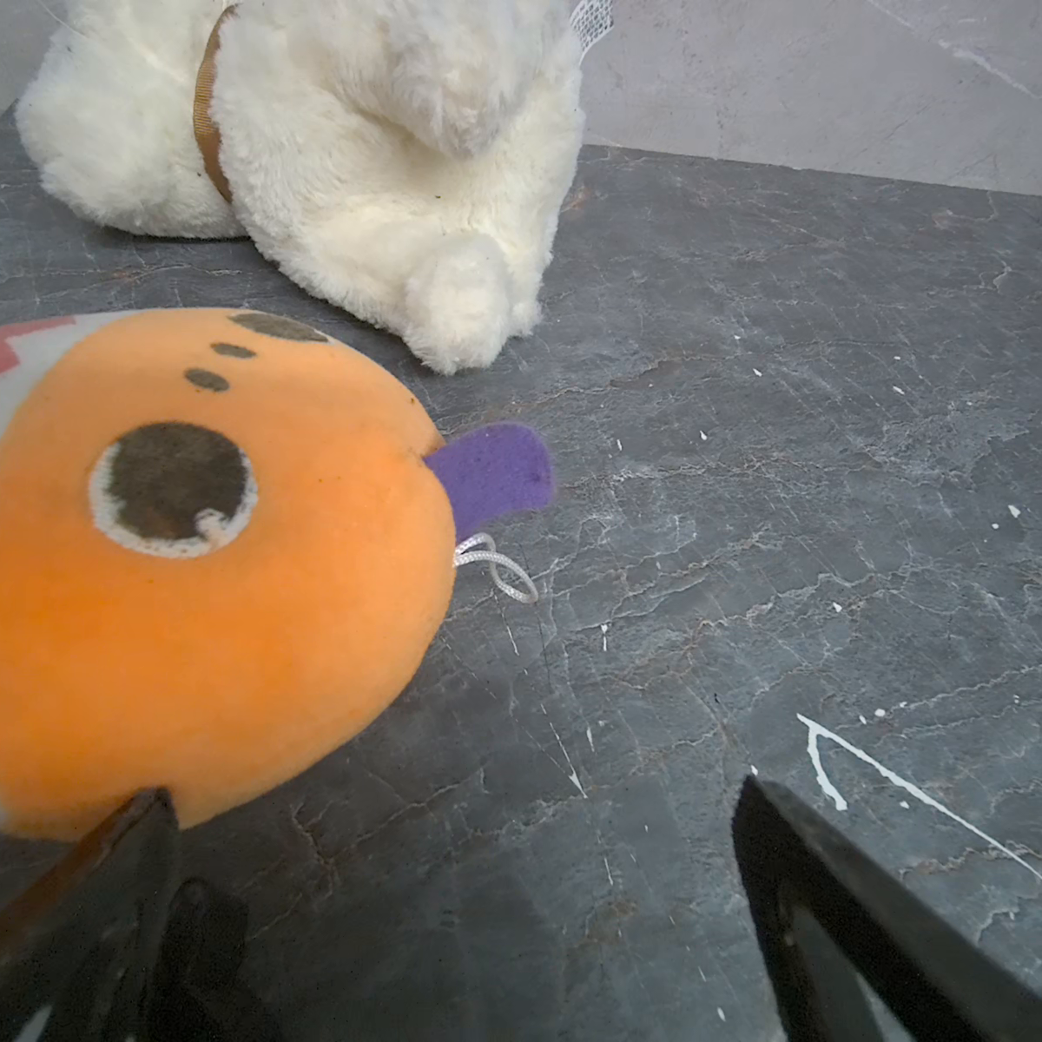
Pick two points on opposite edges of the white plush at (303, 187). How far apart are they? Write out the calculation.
Physical size ≈ 21.1 cm
Opposite edges: (43, 187), (570, 187)
Size in the image = 570 - 43 = 527 px
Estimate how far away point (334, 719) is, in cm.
10.7
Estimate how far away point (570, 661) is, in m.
0.181
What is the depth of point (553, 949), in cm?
13.8
